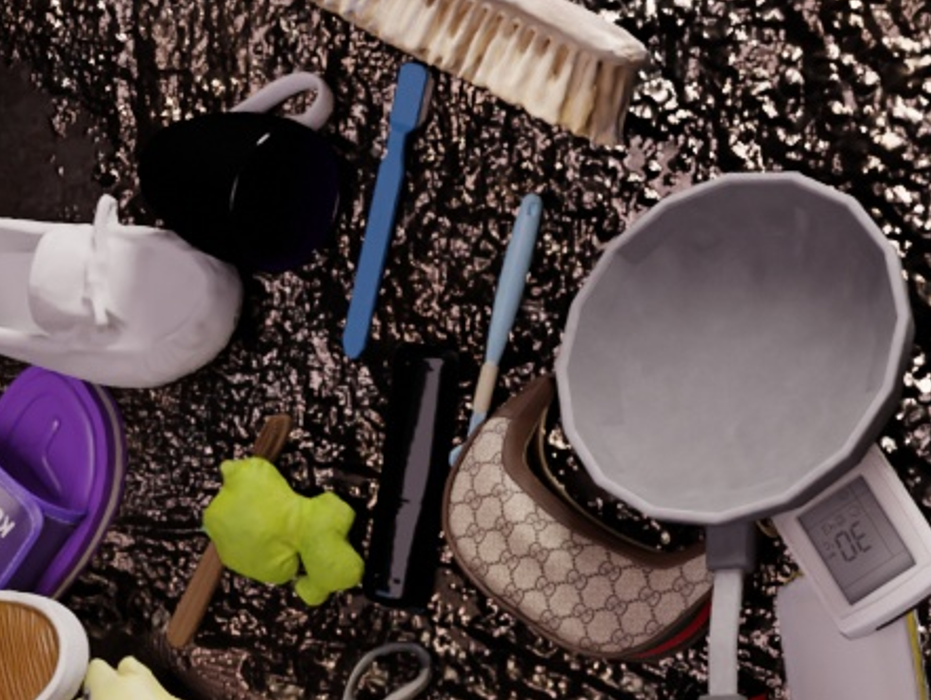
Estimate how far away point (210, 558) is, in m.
1.152
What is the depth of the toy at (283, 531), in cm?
112.1
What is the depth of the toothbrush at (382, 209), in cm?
107.9
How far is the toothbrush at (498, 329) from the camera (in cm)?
104.4
